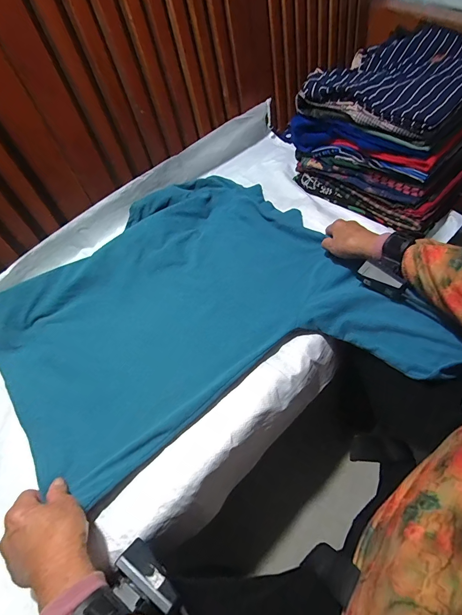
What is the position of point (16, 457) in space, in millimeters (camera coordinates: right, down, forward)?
(-284, 200, 454)

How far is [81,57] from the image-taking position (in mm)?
533

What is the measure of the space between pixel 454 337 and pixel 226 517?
0.644m

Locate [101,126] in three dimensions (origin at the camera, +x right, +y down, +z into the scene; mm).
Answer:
(-232, -329, 600)

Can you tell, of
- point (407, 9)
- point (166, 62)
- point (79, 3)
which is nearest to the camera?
point (79, 3)

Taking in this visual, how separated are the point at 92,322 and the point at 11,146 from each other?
0.301 m

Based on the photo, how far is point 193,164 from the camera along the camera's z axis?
2.474 ft

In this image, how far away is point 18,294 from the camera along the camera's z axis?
0.568 m

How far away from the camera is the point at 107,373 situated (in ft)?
1.718

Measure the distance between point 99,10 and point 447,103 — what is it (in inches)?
22.70

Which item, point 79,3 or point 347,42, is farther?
point 347,42

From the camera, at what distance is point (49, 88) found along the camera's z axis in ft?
1.702

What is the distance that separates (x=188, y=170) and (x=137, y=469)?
618 millimetres

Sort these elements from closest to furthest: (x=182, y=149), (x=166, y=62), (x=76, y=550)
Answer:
(x=76, y=550)
(x=166, y=62)
(x=182, y=149)

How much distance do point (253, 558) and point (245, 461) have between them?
350 millimetres

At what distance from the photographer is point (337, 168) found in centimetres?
66.4

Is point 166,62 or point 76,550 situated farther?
point 166,62

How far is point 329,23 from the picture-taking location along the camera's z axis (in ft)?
2.750

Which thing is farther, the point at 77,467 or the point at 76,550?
the point at 77,467

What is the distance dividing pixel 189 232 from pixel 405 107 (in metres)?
0.450

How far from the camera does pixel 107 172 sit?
0.639m

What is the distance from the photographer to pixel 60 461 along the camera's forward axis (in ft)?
1.427

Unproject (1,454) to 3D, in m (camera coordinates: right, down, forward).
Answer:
(-0.309, 0.199, 0.462)
